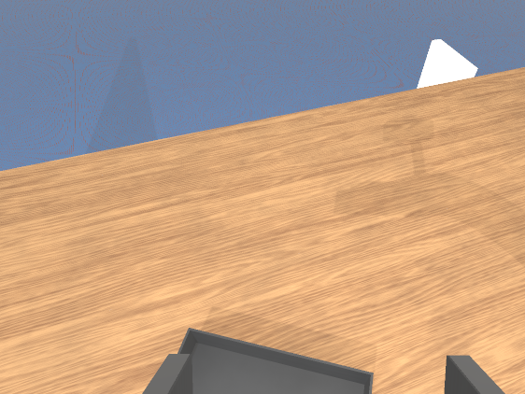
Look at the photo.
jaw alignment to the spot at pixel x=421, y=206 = 7.0in right / 0.8in up
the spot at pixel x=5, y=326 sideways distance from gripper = 13.0in left
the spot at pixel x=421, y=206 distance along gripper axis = 16.2in
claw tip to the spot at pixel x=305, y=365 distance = 10.3in
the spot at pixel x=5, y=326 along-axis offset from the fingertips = 10.6in
